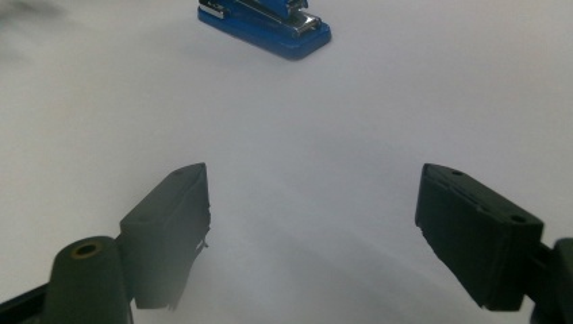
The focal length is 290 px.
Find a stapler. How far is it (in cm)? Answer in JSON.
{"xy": [265, 24], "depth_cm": 23.8}
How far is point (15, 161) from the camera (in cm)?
17.7
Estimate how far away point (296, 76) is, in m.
0.213
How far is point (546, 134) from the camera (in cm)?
16.4
